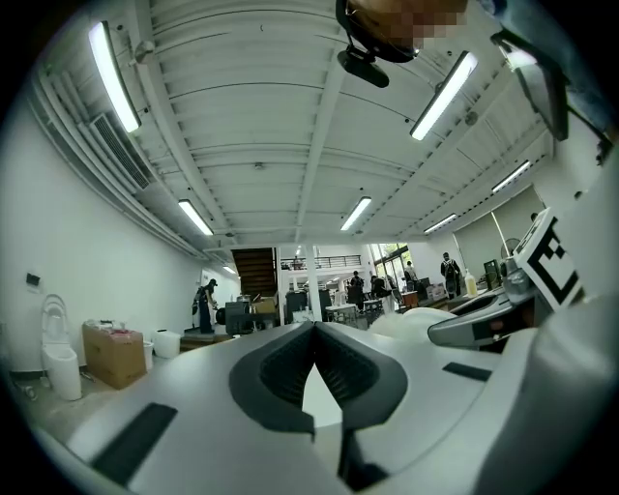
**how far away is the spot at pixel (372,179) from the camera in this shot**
239 centimetres

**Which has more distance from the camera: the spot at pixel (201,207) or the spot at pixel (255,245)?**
the spot at pixel (255,245)

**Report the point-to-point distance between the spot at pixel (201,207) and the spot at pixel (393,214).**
454 centimetres

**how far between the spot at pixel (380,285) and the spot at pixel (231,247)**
427 centimetres

